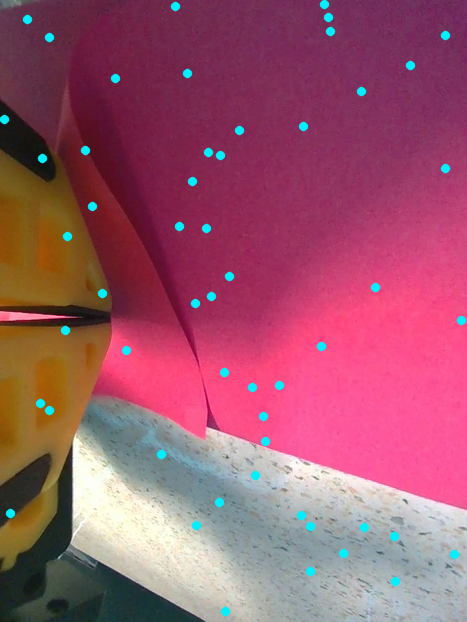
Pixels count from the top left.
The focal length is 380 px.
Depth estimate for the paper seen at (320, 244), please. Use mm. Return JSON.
{"result_mm": 57}
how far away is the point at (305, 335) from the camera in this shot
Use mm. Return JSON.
{"result_mm": 70}
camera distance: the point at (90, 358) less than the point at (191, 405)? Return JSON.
{"result": true}
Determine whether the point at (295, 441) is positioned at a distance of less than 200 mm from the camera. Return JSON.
{"result": true}
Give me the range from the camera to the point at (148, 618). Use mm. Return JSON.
{"result_mm": 497}
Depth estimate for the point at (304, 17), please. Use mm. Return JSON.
{"result_mm": 40}
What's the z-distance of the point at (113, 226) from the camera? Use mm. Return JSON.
{"result_mm": 73}
